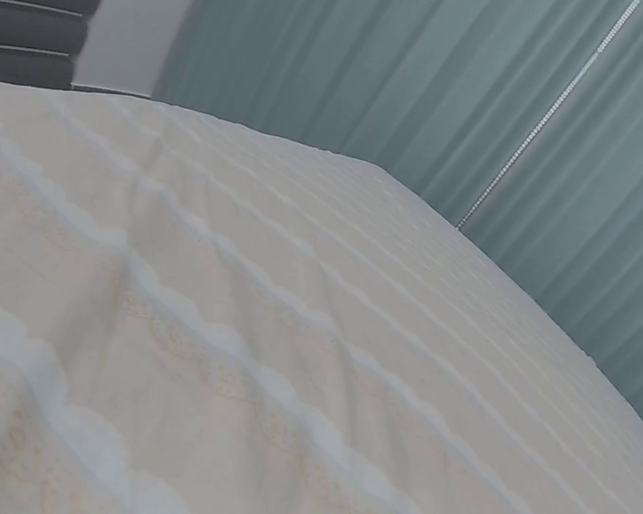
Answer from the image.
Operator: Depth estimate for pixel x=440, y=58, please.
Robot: 1.41 meters
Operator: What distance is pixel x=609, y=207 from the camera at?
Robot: 1.23 meters
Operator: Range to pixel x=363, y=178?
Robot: 0.88 meters
